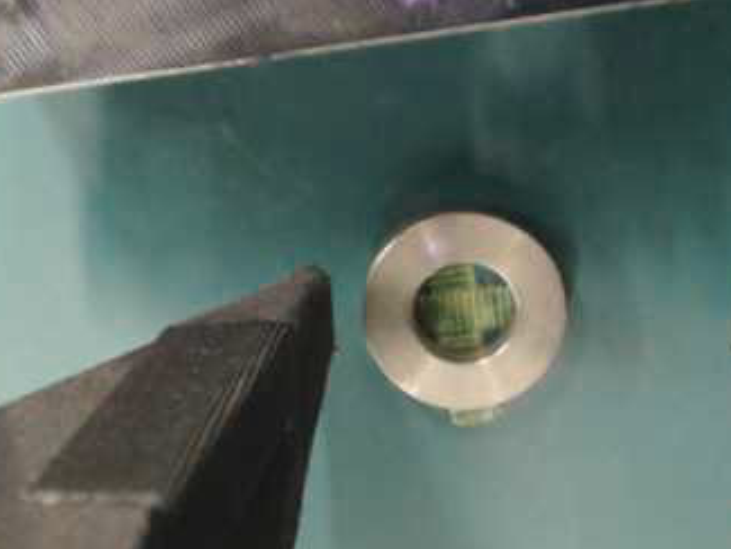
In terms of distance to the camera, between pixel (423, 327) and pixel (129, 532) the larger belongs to pixel (423, 327).
